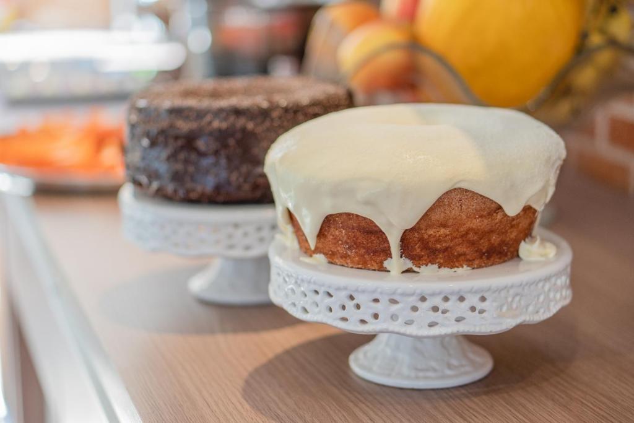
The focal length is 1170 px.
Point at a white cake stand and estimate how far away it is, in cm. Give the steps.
Position in the image: (421, 311)
Edge pixels: (271, 298), (563, 306)
Apparent size = √((563 - 271)² + (306 - 298)²) = 292 px
True size ≈ 21.8 cm
Depth = focal length × true size / apparent size = 1170 × 21.8 / 292 = 87.3 cm
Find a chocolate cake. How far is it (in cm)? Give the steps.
Position in the image: (217, 134)
Edge pixels: (125, 164), (346, 91)
Apparent size = √((346 - 125)² + (164 - 91)²) = 233 px
True size ≈ 21.7 cm
Depth = focal length × true size / apparent size = 1170 × 21.7 / 233 = 109.0 cm
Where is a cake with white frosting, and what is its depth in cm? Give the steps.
Position in the image: (414, 185)
Edge pixels: (274, 190), (556, 178)
Apparent size = √((556 - 274)² + (190 - 178)²) = 282 px
True size ≈ 21.2 cm
Depth = focal length × true size / apparent size = 1170 × 21.2 / 282 = 88.0 cm
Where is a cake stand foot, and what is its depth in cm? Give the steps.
Position in the image: (421, 361)
Edge pixels: (348, 360), (492, 363)
Apparent size = √((492 - 348)² + (363 - 360)²) = 144 px
True size ≈ 11.6 cm
Depth = focal length × true size / apparent size = 1170 × 11.6 / 144 = 94.2 cm
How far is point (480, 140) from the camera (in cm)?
88.2
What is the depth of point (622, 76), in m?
1.225
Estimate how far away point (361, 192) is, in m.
0.865
